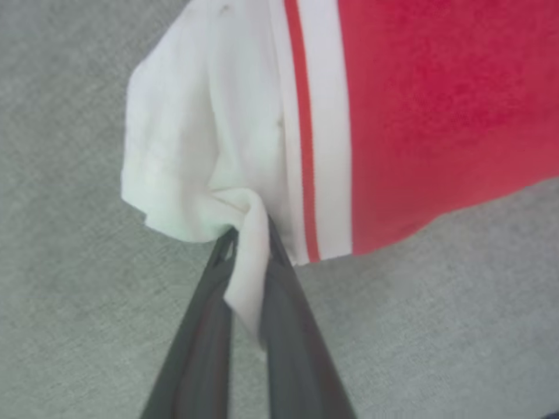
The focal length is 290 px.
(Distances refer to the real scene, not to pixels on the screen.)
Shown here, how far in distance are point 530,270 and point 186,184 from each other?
0.14 meters

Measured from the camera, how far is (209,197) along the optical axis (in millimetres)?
95

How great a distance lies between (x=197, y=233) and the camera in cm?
9.5

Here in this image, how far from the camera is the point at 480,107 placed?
0.305 feet

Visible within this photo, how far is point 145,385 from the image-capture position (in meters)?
0.13

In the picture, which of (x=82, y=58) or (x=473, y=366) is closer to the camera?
(x=82, y=58)

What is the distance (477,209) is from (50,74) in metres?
0.16

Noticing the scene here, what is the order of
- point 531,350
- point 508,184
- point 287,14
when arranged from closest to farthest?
point 287,14 → point 508,184 → point 531,350

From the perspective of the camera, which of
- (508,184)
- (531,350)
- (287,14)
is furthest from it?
(531,350)

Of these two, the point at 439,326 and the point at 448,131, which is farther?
the point at 439,326

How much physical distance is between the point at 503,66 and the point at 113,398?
20.6 centimetres

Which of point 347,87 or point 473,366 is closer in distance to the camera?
point 347,87

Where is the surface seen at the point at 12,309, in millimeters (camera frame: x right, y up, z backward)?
(-120, -46, -118)

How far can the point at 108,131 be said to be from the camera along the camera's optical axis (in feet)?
0.32

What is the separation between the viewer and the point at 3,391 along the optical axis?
129 mm

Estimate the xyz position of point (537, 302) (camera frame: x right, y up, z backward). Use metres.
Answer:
(0.108, -0.039, -0.121)

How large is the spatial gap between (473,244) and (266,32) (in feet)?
0.35

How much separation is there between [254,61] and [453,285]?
0.367 ft

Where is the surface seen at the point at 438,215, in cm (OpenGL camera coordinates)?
(5.8, -0.2, -10.7)

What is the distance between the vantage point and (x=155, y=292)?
0.375ft

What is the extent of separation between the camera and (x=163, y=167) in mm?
89

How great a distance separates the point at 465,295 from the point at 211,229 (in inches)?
4.09

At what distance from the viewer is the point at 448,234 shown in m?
0.11
